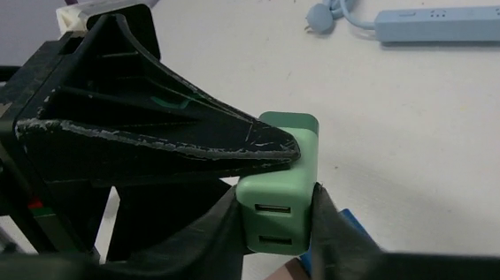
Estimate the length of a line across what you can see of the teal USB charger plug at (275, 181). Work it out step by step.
True size ~ 2.6 cm
Edge pixels: (240, 178), (313, 186)
Size in pixels = sqrt((313 - 240)**2 + (186 - 178)**2) = 73 px
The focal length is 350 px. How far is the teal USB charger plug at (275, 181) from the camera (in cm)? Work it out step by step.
Depth = focal length * true size / size in pixels = 350 * 2.6 / 73 = 12.5 cm
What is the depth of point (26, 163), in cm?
10.2
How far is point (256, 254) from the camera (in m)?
0.37
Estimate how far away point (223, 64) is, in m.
0.54
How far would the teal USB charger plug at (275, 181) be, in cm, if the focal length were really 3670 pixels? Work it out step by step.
Depth = focal length * true size / size in pixels = 3670 * 2.6 / 73 = 130.7 cm
